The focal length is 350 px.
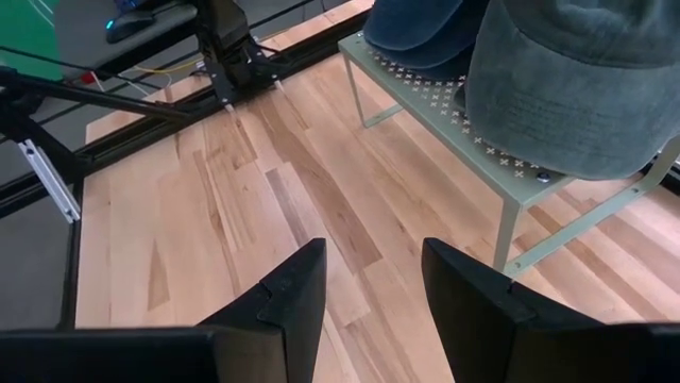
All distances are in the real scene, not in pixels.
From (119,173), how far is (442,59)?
0.608 meters

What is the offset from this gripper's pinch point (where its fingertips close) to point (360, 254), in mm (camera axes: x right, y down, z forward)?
(7, 59, 320)

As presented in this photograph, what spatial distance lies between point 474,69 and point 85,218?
0.648m

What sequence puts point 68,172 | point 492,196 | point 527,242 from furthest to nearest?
1. point 68,172
2. point 492,196
3. point 527,242

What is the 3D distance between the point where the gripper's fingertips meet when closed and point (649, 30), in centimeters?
23.0

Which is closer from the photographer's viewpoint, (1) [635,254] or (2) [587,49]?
(2) [587,49]

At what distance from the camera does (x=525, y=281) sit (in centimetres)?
36.7

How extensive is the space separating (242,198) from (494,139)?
1.260ft

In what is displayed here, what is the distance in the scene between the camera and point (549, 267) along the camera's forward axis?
14.55 inches

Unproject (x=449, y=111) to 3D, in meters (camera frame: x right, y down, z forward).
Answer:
(0.098, -0.077, 0.329)

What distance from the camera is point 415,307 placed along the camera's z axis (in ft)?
1.233

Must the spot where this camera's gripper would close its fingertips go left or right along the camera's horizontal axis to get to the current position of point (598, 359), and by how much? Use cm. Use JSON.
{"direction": "right", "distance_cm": 2.0}

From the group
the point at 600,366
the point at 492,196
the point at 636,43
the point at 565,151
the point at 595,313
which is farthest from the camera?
the point at 492,196

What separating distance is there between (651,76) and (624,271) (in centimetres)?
22.0

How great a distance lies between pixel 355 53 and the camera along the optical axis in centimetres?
42.4

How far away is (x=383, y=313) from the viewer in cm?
38.0

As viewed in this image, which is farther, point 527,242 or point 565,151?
point 527,242

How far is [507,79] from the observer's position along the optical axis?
10.29 inches

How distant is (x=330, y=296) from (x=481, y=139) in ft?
0.790

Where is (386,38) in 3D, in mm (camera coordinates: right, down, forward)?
(40, -156, 350)

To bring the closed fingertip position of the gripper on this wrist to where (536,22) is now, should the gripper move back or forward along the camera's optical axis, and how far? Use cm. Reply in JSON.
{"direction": "forward", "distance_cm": 12.7}

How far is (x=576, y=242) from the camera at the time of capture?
0.380 m

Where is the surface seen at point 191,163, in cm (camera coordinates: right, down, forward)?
(-27.6, -5.1, 61.0)

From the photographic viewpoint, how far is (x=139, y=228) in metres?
0.543

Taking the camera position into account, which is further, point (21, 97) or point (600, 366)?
point (21, 97)

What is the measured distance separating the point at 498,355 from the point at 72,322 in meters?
0.584

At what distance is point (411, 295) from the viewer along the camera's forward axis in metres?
0.385
